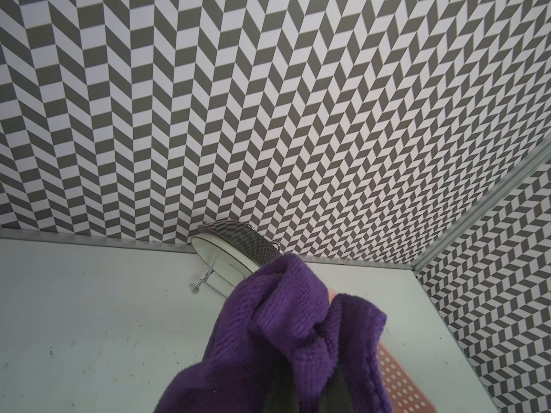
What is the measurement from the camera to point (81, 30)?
11.75 inches

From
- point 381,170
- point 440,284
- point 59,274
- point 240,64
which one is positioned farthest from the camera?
point 440,284

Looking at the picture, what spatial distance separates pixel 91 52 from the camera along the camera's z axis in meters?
0.31

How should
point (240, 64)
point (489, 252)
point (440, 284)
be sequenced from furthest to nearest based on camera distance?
point (440, 284) > point (489, 252) > point (240, 64)

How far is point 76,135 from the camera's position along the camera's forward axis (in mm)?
376

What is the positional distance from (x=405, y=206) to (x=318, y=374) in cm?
68.1

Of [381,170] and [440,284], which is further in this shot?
[440,284]

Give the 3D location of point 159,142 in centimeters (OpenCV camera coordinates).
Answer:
(-19.9, -10.2, 40.7)

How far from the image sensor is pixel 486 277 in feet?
2.22

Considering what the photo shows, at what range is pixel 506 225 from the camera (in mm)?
648

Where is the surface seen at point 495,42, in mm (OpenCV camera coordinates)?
(367, -257, 381)

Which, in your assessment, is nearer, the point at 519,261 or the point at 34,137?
the point at 34,137

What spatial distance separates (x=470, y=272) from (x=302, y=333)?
2.977ft

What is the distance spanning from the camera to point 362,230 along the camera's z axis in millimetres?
679

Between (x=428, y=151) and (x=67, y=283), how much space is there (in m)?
0.77

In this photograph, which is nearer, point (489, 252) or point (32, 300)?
point (32, 300)

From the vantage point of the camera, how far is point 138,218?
0.50 m

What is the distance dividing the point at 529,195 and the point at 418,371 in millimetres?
536

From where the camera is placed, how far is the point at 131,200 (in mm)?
469

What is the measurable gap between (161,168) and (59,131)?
0.474ft

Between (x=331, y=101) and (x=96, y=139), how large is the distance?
1.303 ft

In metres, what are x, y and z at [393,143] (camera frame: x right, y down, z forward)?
(0.254, -0.125, 0.490)

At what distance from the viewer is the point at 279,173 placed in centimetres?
49.5
